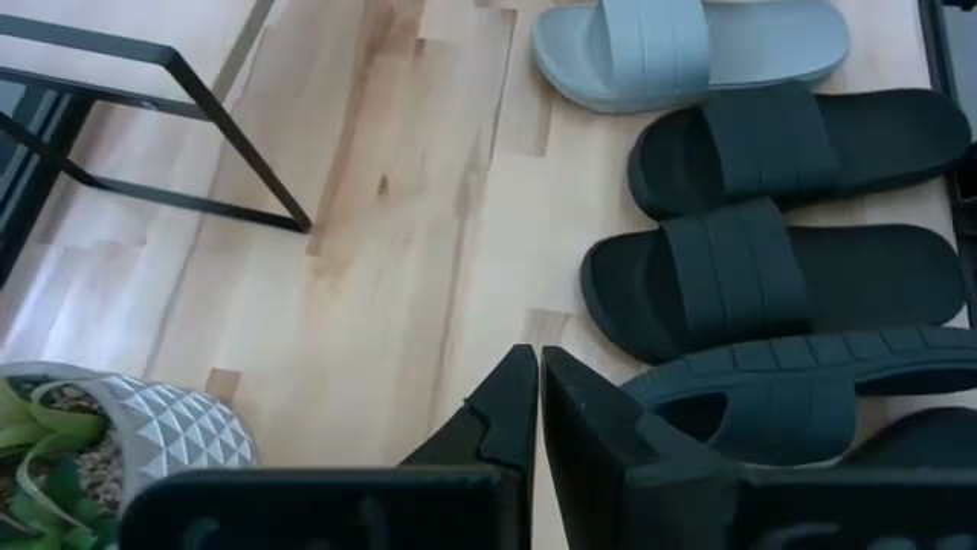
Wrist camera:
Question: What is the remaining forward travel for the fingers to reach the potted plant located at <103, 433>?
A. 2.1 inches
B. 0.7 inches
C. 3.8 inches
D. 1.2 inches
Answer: C.

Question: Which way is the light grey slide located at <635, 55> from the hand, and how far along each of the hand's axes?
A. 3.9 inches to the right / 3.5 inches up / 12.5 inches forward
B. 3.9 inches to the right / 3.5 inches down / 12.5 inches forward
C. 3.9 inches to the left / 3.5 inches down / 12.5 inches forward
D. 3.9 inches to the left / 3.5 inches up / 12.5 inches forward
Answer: A.

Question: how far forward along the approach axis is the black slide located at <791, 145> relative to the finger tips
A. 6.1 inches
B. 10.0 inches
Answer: B.

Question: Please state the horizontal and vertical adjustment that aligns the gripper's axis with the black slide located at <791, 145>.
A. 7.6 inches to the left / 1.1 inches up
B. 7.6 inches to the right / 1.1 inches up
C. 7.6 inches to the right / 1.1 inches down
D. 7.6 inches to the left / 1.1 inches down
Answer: B.

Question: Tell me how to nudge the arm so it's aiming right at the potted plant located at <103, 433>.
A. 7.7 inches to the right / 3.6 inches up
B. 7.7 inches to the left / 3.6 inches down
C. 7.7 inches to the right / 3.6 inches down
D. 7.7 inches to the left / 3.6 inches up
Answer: B.

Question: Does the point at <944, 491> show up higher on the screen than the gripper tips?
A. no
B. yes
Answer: A.

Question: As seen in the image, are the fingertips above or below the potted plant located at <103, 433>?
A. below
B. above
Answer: B.

